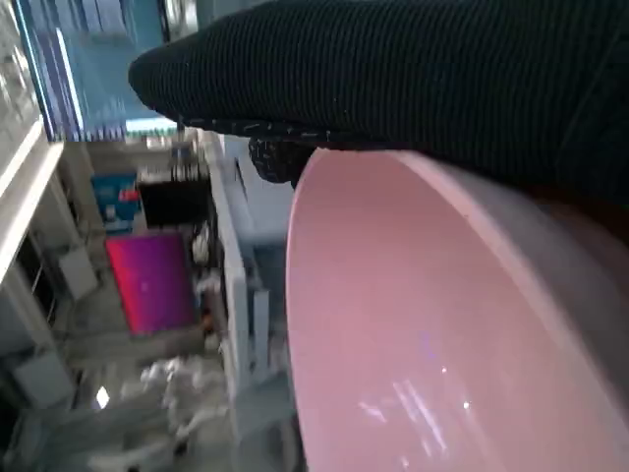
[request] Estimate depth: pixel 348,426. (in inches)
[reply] Approximately 6.8 in
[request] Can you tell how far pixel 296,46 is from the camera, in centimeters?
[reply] Approximately 6.7 cm
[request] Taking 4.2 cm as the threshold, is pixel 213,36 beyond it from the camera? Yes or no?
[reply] Yes
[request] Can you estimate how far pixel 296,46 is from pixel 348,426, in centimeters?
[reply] Approximately 15.8 cm
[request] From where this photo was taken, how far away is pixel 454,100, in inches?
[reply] Approximately 2.2 in
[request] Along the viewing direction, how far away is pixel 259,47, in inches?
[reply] Approximately 2.8 in
